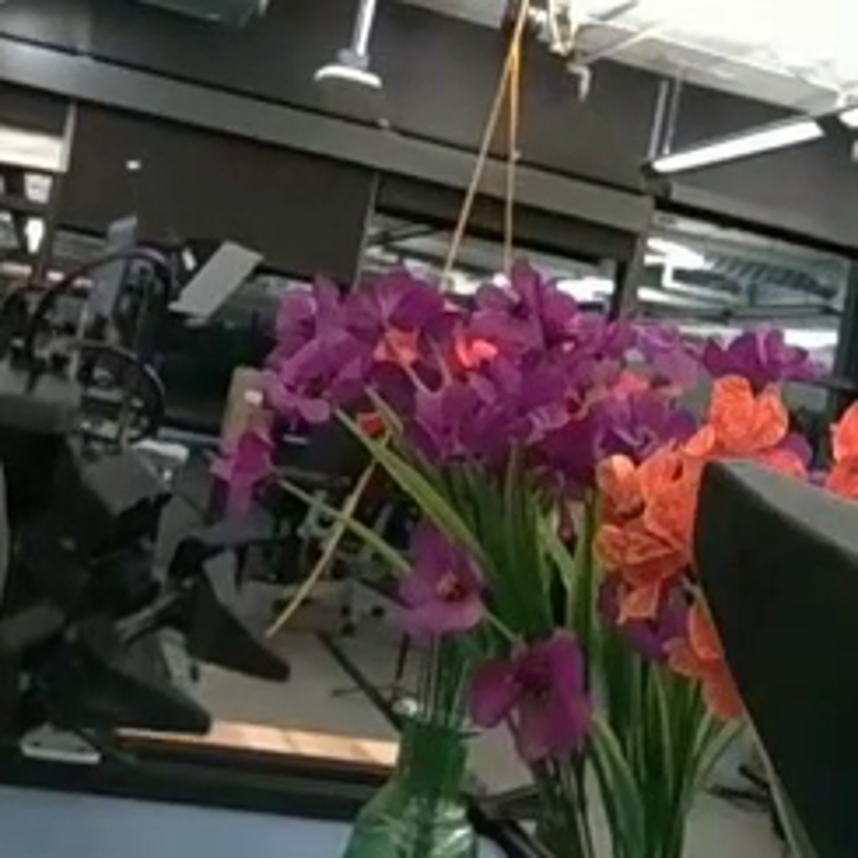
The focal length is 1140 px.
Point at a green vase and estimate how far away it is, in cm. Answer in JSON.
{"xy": [411, 845], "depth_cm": 57.9}
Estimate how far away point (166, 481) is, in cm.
59.9
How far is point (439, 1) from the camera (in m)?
4.314
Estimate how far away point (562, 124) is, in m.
4.348
